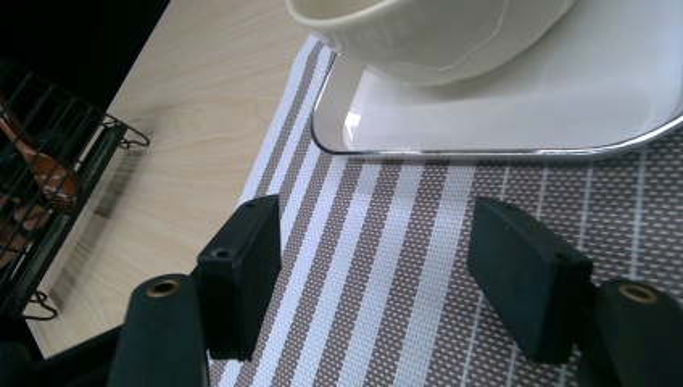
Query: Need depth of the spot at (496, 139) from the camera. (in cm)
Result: ~13.5 centimetres
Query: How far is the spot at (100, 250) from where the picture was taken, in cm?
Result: ~34.5 centimetres
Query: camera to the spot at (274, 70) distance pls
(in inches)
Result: ~11.0 inches
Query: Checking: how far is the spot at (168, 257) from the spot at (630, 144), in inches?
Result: ~10.7 inches
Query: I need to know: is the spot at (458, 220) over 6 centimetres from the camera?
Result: yes
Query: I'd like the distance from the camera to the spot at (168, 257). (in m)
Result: ~0.258 metres
